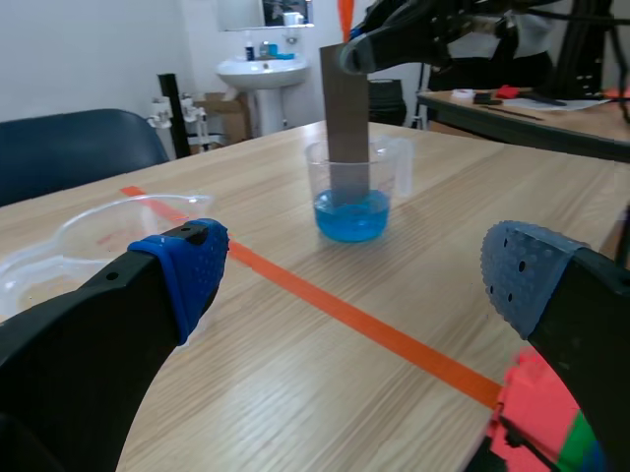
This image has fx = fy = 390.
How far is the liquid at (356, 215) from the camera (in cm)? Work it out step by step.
True size ≈ 7.1 cm
Edge pixels: (315, 215), (387, 215)
Size in the image = 387 − 315 = 72 px
Depth = focal length × true size / size in the image = 390 × 7.1 / 72 = 38.5 cm
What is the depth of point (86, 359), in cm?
6.9
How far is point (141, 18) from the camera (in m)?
2.084
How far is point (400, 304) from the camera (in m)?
0.304
